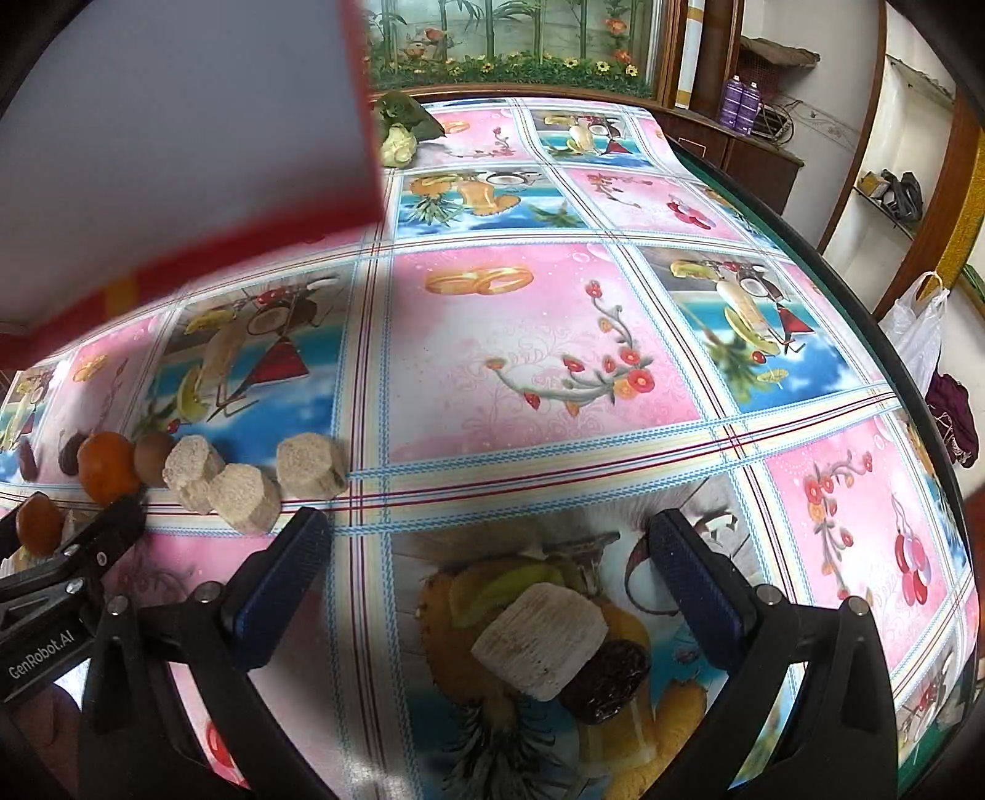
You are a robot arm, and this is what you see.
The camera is 4.5 in above the work surface.
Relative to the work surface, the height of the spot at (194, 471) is 0.7 in.
